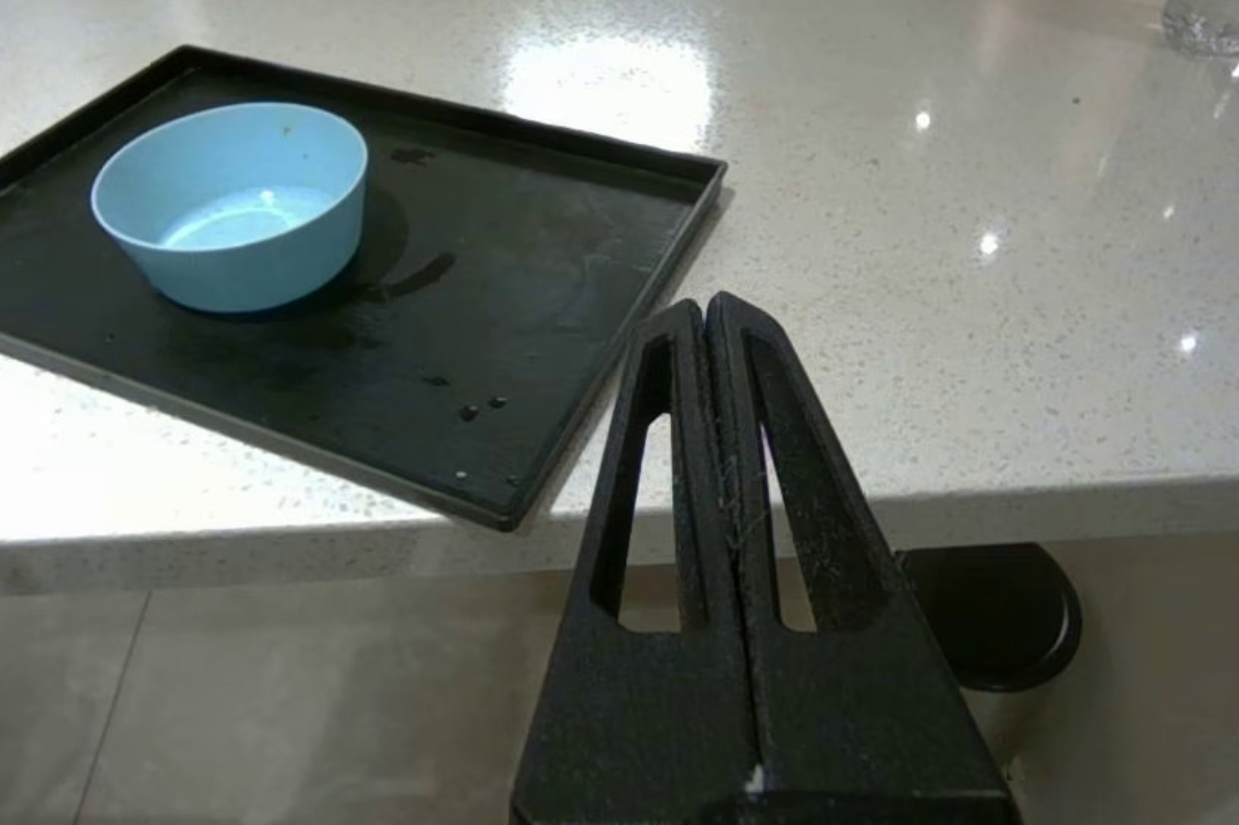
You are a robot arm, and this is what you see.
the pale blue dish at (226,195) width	12.1 cm
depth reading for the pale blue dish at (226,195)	48.8 cm
